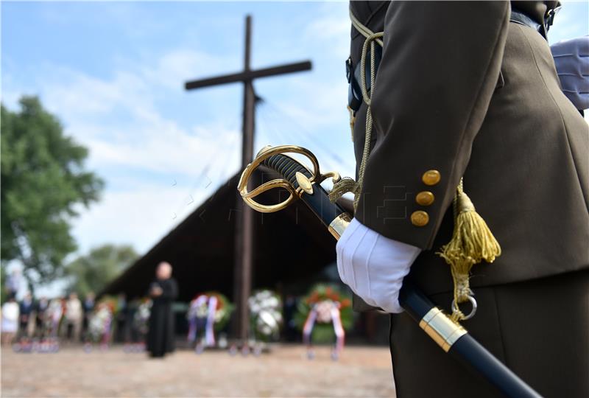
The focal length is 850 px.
The longest measurement of the gold tassel near (467, 246) is around 171 mm.
The true width of the white glove near (374, 265) is 90 mm.
The estimated width of the gold tassel near (467, 246) is 72 mm.
